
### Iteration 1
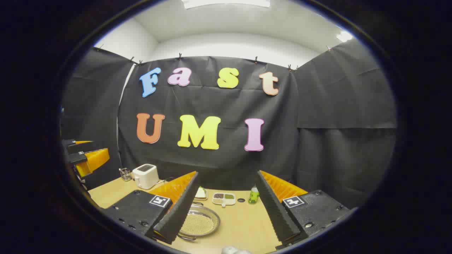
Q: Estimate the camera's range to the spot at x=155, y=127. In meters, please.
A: About 0.882m

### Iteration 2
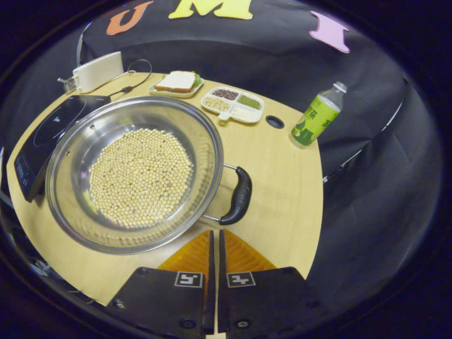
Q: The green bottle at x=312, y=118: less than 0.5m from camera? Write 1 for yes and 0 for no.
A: 1
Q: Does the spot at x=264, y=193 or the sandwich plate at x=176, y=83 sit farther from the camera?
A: The sandwich plate at x=176, y=83
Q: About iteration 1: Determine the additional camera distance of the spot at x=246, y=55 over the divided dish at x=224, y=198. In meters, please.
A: About 0.413m
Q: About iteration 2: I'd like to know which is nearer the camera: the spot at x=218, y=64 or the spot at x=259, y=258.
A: The spot at x=259, y=258
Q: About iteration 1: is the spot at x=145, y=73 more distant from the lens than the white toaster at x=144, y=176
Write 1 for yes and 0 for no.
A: 1
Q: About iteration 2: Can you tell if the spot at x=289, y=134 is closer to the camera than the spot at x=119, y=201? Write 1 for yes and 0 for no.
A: 0
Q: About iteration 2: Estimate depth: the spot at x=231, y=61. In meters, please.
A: About 0.467m
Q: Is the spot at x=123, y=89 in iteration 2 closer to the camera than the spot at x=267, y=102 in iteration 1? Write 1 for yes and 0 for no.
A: 1
